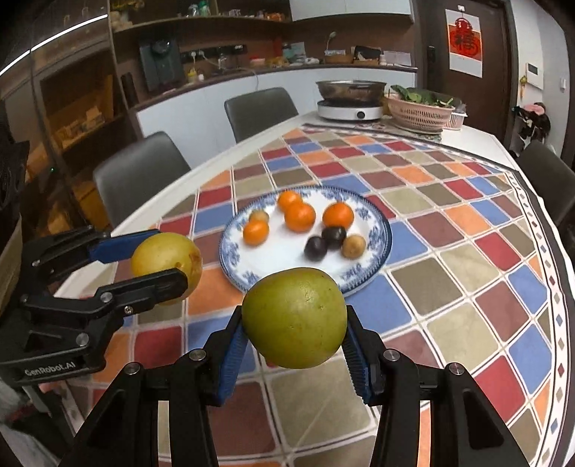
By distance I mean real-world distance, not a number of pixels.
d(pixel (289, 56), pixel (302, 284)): 252.6 cm
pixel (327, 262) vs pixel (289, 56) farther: pixel (289, 56)
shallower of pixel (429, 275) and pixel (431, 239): pixel (429, 275)
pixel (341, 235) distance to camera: 26.0 cm
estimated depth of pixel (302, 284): 8.8 cm
